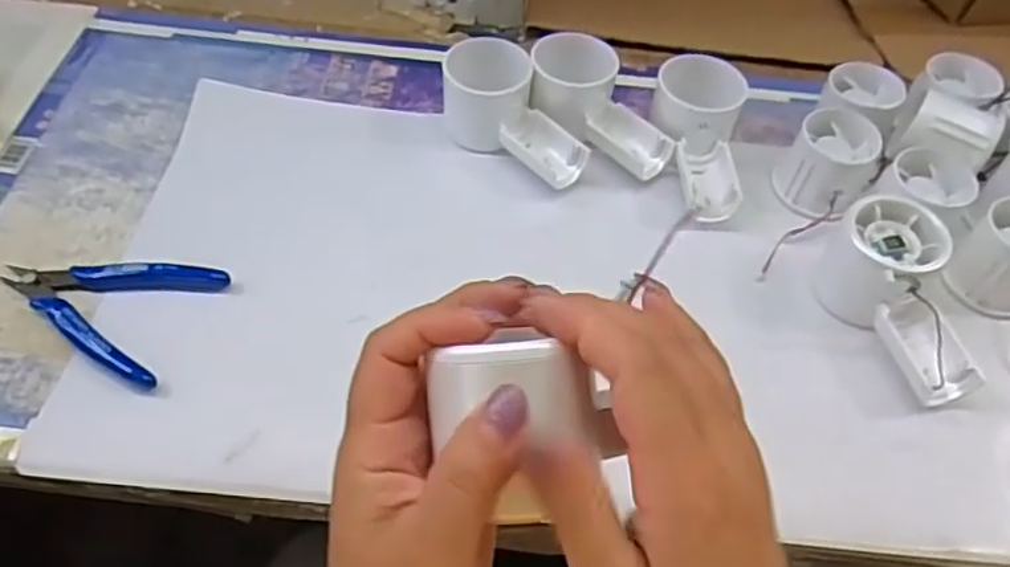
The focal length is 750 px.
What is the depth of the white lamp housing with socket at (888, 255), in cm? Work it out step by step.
Edges: (820, 305), (930, 210)
Real size ≈ 8.5 cm
Size in pixels = √((930 - 820)² + (305 - 210)²) = 145 px
Depth = focal length × real size / size in pixels = 750 × 8.5 / 145 = 44.0 cm
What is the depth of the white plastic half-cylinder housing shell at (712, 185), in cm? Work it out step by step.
Edges: (685, 137), (705, 222)
Real size ≈ 5.8 cm
Size in pixels = √((705 - 685)² + (222 - 137)²) = 87 px
Depth = focal length × real size / size in pixels = 750 × 5.8 / 87 = 50.0 cm
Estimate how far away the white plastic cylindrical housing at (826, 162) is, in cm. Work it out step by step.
Edges: (859, 113), (797, 213)
Real size ≈ 7.8 cm
Size in pixels = √((859 - 797)² + (213 - 113)²) = 118 px
Depth = focal length × real size / size in pixels = 750 × 7.8 / 118 = 49.6 cm
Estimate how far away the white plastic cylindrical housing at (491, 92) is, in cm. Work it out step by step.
Edges: (486, 37), (486, 153)
Real size ≈ 8.0 cm
Size in pixels = 153 - 37 = 116 px
Depth = focal length × real size / size in pixels = 750 × 8.0 / 116 = 51.7 cm
